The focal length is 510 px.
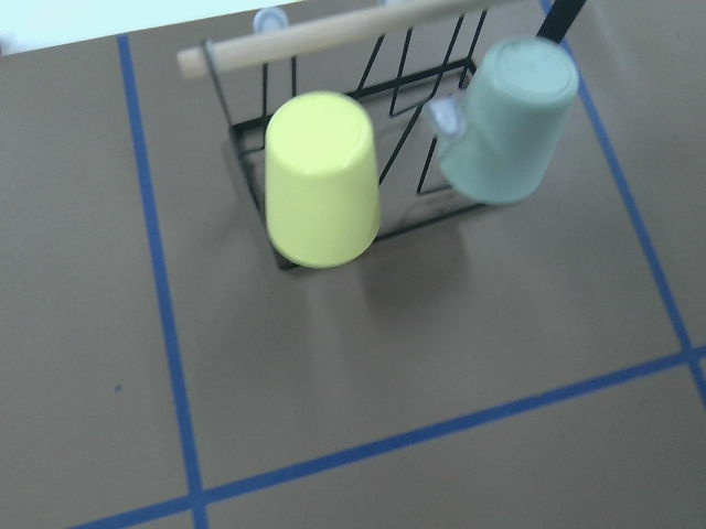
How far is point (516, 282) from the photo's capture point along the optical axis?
426mm

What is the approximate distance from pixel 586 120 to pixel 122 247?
421 mm

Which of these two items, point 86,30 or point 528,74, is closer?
point 528,74

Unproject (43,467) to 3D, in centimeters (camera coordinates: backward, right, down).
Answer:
(-37.2, -22.6, 14.7)

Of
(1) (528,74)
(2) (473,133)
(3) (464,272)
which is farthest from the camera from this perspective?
(3) (464,272)

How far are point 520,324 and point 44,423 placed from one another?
37.4 centimetres

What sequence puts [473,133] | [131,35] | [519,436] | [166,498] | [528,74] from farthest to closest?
[131,35], [519,436], [166,498], [473,133], [528,74]

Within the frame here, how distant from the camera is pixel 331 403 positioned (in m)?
0.394

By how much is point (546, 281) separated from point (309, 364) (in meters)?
0.208

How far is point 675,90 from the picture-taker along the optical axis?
0.481 m

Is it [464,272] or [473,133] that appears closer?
[473,133]

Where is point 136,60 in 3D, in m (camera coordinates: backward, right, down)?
(-0.461, -0.195, -0.186)

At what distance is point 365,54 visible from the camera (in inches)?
18.62

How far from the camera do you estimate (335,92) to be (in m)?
0.463

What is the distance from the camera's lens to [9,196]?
42.2 cm

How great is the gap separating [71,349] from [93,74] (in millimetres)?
243

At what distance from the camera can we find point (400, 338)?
0.409 meters

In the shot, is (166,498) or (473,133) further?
(166,498)

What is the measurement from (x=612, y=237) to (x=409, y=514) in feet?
0.930

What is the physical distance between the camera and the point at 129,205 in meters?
0.425

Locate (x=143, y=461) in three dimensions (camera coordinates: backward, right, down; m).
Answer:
(-0.377, -0.154, 0.144)

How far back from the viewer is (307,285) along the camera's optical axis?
1.365 ft

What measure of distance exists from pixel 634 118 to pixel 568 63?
21.5 cm
